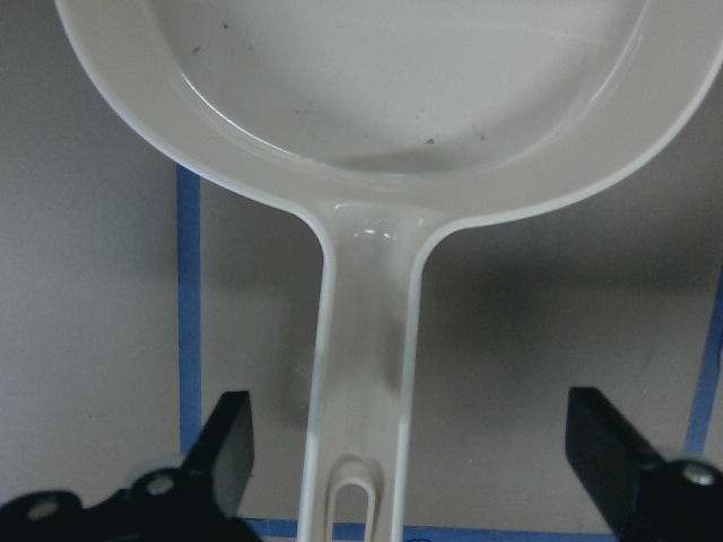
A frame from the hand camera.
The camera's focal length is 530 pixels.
Of the point at (694, 368) and the point at (186, 112), the one with the larger depth is the point at (694, 368).
The segment joining the point at (264, 283) and the point at (69, 305) has a length of 86 mm.
From where the picture was taken, the point at (477, 369) is about 240 mm away.
Measured from the camera, the point at (312, 253) is 228 mm away.
The camera is separated from the point at (69, 305) by 231 mm.
Looking through the camera, the point at (264, 283) is about 230 mm away.
Between the point at (694, 368) and the point at (477, 369), the distance is 100 mm.
The distance from the camera to the point at (191, 281) is 230 mm.
